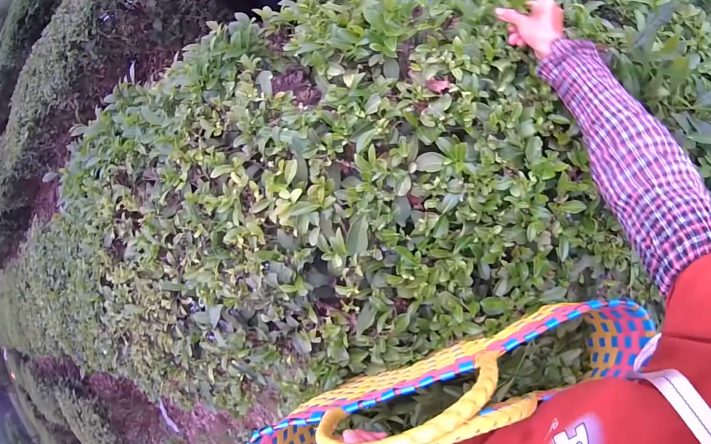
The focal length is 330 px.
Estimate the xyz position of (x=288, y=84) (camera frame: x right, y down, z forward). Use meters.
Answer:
(-0.326, -0.596, 1.376)

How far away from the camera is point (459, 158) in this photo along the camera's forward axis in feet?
1.209

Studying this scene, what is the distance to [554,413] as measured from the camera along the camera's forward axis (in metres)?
0.206

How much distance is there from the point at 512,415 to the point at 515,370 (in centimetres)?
19.1

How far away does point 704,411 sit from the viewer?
0.072 meters

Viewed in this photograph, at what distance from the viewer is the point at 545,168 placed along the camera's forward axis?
33.9 centimetres

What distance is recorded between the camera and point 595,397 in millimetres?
178

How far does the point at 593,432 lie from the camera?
154mm

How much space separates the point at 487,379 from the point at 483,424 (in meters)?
0.034

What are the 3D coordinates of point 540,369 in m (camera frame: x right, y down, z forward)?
(0.220, 0.187, 0.336)

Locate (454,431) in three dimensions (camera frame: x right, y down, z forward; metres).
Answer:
(0.053, 0.129, 0.168)

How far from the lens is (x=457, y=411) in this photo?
171 millimetres

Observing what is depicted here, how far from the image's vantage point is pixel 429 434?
6.34 inches

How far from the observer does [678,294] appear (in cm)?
13.6
